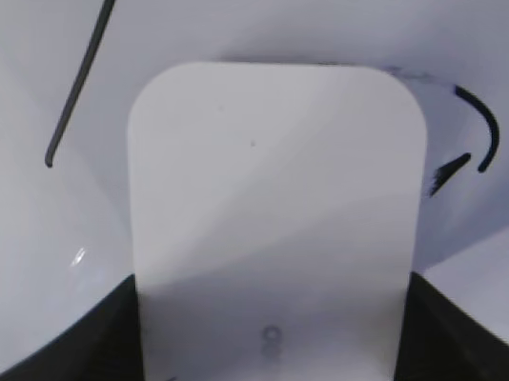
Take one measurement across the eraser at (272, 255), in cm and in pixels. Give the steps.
Real span ≈ 6.2 cm
Endpoints: (133, 255), (412, 255)
Apparent span = 412 − 133 = 279 px
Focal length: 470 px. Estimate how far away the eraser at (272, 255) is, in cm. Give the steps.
Depth = focal length × real span ÷ apparent span = 470 × 6.2 ÷ 279 = 10.4 cm
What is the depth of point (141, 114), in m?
0.10
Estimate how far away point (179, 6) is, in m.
0.13
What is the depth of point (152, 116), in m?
0.10
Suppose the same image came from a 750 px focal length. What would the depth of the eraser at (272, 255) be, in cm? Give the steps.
Depth = focal length × real span ÷ apparent span = 750 × 6.2 ÷ 279 = 16.7 cm
